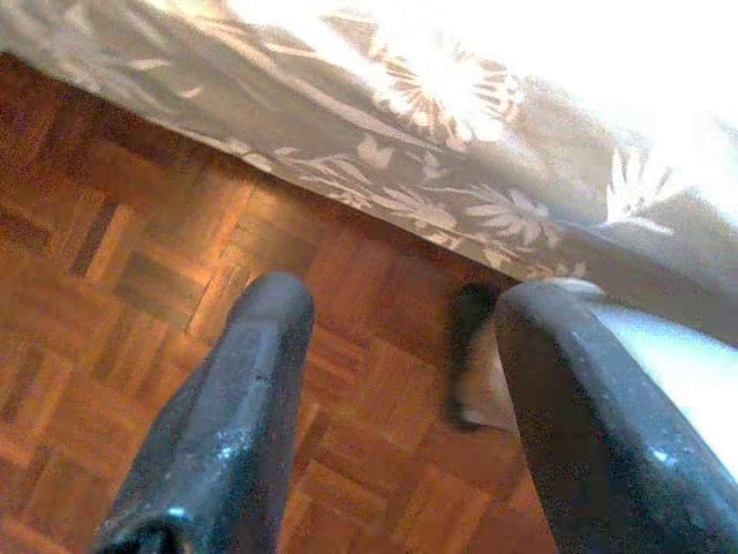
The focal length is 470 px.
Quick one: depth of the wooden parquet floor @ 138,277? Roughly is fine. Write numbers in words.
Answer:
seven hundred twenty-eight millimetres
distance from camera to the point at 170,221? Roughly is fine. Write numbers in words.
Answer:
seven hundred eighteen millimetres
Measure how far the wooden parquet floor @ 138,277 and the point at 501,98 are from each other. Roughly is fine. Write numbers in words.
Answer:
six hundred fifty-five millimetres
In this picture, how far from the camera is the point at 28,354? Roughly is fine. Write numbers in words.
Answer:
seven hundred fifty-nine millimetres
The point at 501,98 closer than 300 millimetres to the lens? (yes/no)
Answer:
yes
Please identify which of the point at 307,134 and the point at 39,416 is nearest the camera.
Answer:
the point at 307,134
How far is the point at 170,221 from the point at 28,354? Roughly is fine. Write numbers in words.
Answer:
three hundred thirty-three millimetres
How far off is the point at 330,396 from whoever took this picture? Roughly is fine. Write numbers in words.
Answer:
seven hundred five millimetres
